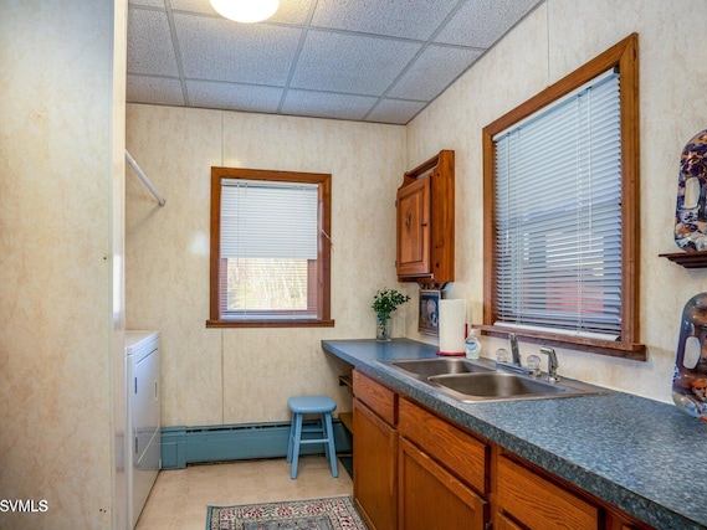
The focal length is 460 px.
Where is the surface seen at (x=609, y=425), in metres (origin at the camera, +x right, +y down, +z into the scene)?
(0.70, 0.44, 1.30)

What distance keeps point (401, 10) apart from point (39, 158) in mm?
1661

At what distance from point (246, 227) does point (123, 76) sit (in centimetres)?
176

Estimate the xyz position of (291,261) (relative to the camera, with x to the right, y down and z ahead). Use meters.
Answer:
(-0.48, -0.03, 3.52)

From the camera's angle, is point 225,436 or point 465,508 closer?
point 465,508

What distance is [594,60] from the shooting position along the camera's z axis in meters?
1.82

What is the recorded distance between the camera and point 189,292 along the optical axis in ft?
10.8

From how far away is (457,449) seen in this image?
5.05 feet

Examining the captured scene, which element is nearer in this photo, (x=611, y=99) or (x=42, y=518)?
(x=42, y=518)

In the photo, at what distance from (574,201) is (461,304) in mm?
878

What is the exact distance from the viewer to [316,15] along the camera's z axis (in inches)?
87.2

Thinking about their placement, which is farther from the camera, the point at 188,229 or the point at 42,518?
the point at 188,229

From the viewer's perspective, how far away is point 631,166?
1643 mm

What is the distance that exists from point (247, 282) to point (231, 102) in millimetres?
1289

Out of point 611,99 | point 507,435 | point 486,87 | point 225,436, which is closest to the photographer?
point 507,435

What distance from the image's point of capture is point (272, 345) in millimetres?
3421

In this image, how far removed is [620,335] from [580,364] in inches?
9.5

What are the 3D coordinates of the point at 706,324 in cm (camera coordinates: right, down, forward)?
(97, 16, 132)

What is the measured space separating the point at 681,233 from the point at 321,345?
8.30ft

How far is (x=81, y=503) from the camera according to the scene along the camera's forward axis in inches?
59.4

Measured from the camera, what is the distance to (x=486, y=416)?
138cm

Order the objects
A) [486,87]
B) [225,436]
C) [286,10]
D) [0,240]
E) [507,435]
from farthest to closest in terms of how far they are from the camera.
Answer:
[225,436]
[486,87]
[286,10]
[0,240]
[507,435]

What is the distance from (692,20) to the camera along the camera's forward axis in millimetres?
1464
